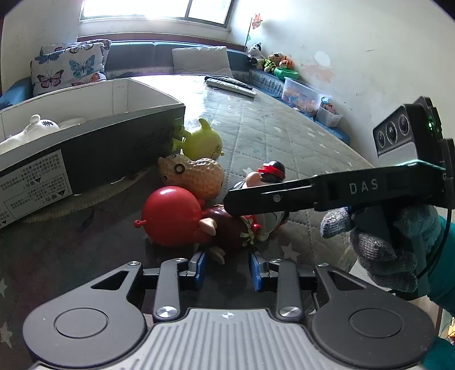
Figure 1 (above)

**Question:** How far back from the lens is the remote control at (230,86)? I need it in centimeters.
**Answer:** I'd say 57.5 cm.

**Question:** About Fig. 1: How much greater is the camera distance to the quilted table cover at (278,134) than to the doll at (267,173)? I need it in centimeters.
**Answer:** The quilted table cover at (278,134) is farther by 23.2 cm.

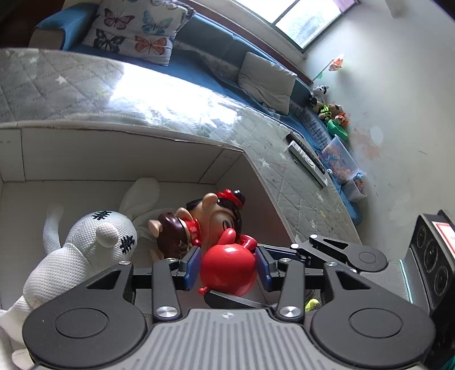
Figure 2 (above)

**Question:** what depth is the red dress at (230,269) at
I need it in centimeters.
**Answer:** About 13.6 cm.

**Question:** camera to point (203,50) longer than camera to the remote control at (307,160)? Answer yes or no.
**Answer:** Yes

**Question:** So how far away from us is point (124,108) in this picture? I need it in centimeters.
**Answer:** Somewhere near 26.6 cm.

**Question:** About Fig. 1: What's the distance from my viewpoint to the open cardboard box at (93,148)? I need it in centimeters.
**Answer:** Maybe 15.9 cm.

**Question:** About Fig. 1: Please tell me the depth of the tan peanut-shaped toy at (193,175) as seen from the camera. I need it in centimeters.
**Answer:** It's roughly 19.0 cm from the lens.

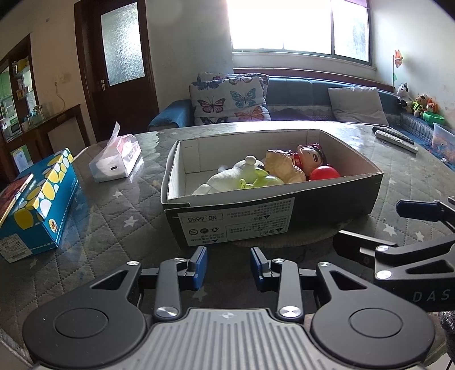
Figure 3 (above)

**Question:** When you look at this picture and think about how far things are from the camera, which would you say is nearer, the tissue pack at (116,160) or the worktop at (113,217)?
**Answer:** The worktop is nearer.

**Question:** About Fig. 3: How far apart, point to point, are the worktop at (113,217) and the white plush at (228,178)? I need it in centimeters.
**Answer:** Just about 19.6 cm.

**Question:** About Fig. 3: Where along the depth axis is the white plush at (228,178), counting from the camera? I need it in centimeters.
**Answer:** The white plush at (228,178) sits about 27.6 cm away.

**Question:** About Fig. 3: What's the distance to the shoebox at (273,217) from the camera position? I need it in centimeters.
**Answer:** The shoebox at (273,217) sits about 22.6 cm away.

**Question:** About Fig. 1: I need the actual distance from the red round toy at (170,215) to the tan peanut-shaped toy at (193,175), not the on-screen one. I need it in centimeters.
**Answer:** Roughly 5.9 cm.

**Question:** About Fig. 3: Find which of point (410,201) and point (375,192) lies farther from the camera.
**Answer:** Point (375,192) lies farther out.

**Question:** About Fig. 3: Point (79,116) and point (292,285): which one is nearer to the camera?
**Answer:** Should be point (292,285).

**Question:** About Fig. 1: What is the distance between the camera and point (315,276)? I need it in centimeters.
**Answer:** 9.0 cm from the camera.

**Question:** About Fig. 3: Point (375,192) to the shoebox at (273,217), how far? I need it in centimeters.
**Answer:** Best guess: 16.0 cm.

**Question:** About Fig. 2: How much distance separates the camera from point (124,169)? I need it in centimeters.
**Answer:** Point (124,169) sits about 19.2 cm away.

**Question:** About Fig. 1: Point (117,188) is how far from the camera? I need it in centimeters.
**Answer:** Looks like 20.4 cm.

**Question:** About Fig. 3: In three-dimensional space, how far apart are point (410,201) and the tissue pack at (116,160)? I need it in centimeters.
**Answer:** I get 47.6 cm.

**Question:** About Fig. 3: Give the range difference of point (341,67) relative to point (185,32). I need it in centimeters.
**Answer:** My estimate is 57.7 cm.

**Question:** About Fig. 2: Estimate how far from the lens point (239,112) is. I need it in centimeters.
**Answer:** I'd say 49.0 cm.

